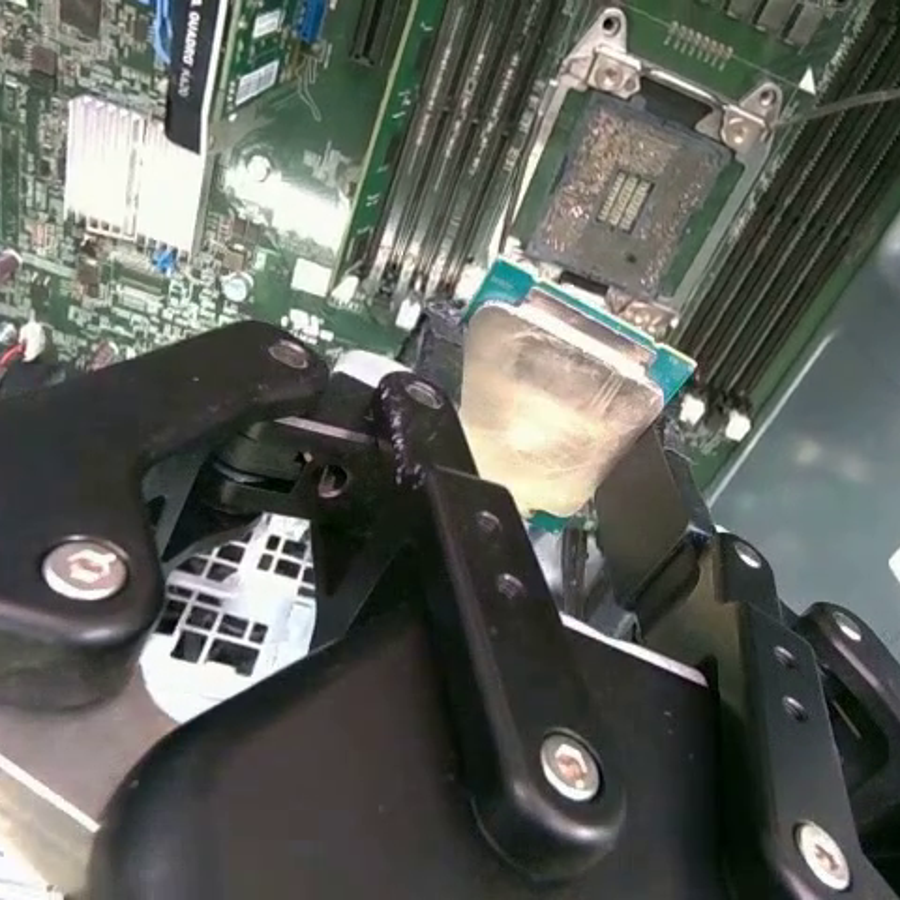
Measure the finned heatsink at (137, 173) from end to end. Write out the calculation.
Actual size ≈ 4.5 cm
Endpoints: (66, 159), (202, 187)
Size in pixels = √((202 - 66)² + (187 - 159)²) = 139 px
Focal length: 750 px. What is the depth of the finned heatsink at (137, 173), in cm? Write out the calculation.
Distance from the camera = focal length × actual size / size in pixels = 750 × 4.5 / 139 = 24.3 cm
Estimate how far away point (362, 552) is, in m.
0.099
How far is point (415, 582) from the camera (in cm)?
8.8
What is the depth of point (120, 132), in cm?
24.0
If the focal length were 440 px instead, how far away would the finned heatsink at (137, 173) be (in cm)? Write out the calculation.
Distance from the camera = focal length × actual size / size in pixels = 440 × 4.5 / 139 = 14.2 cm
